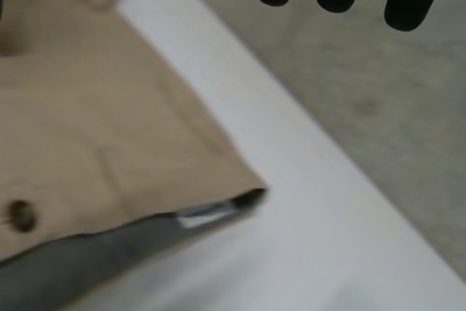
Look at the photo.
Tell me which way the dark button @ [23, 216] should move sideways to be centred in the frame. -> right
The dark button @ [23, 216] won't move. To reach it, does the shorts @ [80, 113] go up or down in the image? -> down
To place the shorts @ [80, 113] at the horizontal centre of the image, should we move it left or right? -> right
